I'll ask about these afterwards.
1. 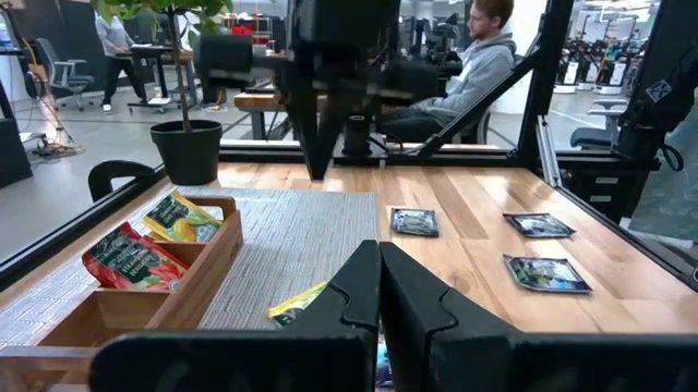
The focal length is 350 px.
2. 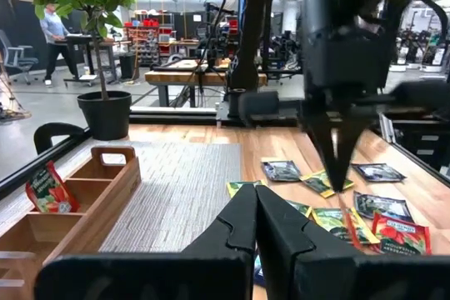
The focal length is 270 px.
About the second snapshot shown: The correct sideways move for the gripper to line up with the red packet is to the right.
